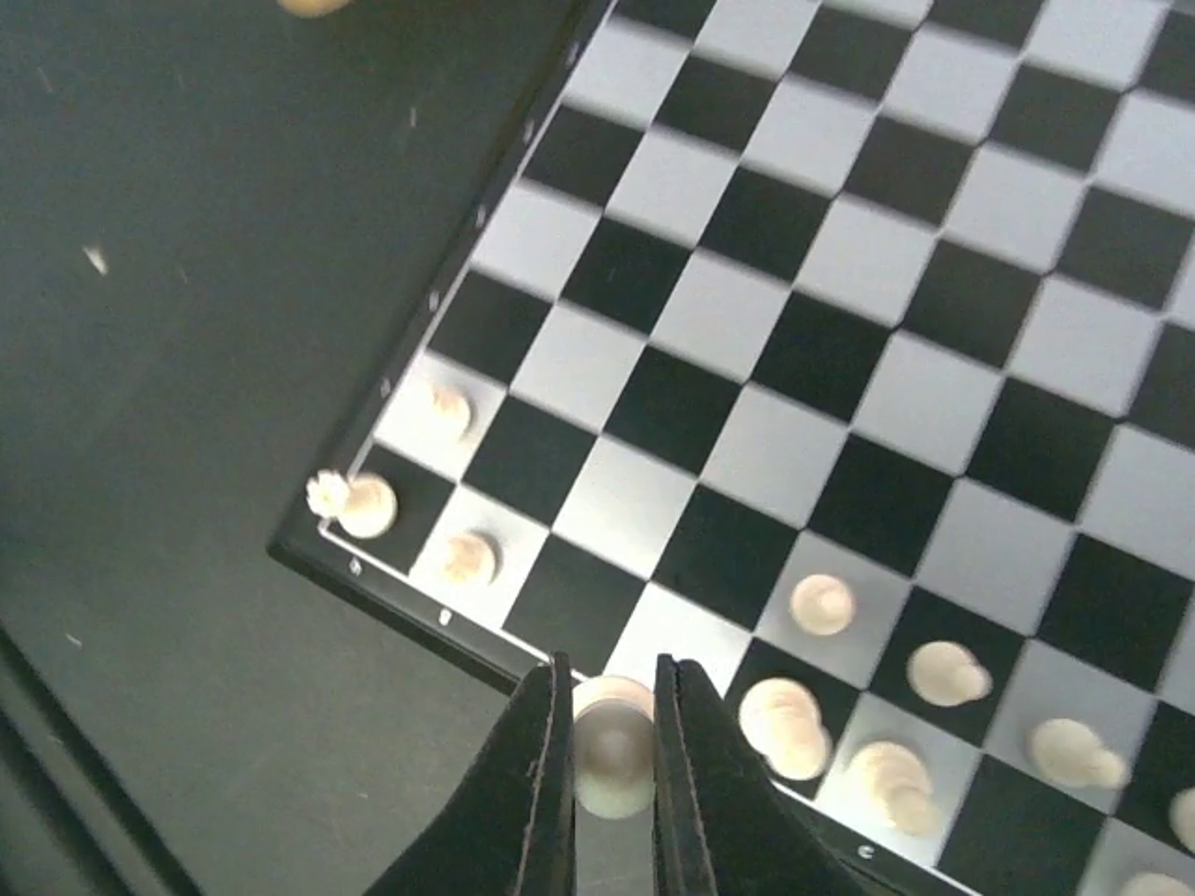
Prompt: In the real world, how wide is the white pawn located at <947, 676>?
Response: 1.7 cm

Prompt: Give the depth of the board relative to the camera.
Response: 21.3 cm

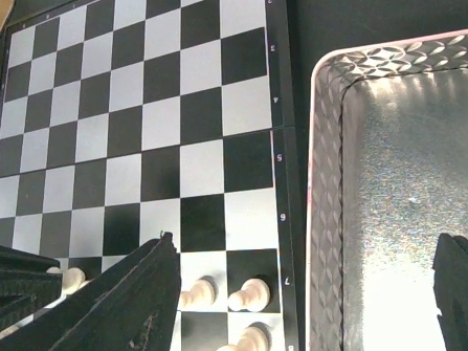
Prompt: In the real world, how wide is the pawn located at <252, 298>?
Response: 1.4 cm

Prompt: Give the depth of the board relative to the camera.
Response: 27.0 cm

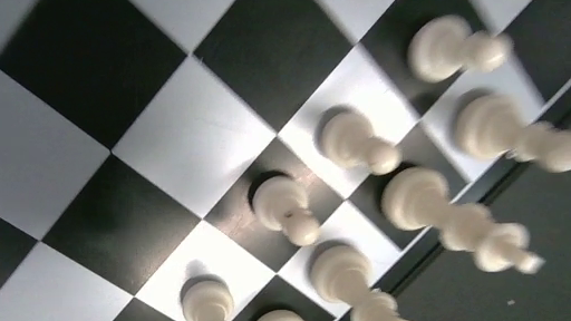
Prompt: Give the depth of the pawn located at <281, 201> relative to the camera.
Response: 11.9 cm

